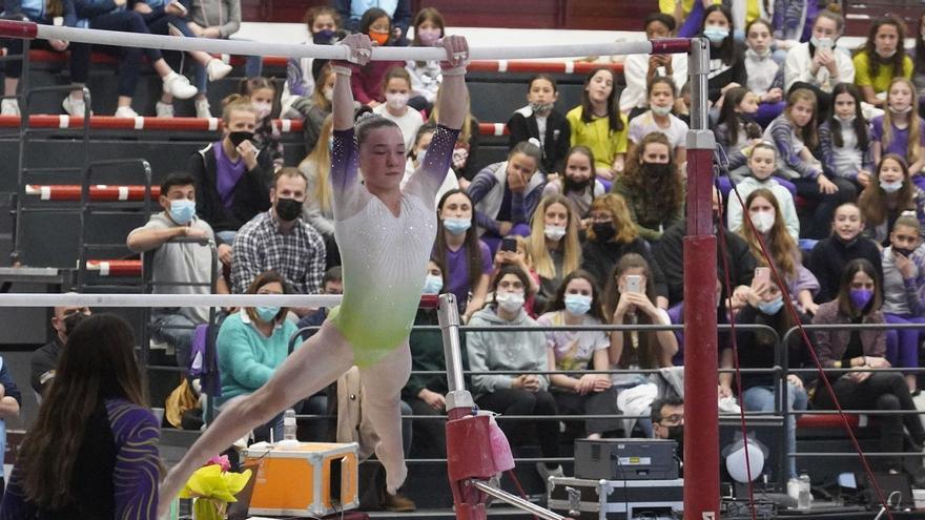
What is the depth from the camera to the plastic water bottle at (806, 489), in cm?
1619.8
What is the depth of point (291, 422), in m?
14.580
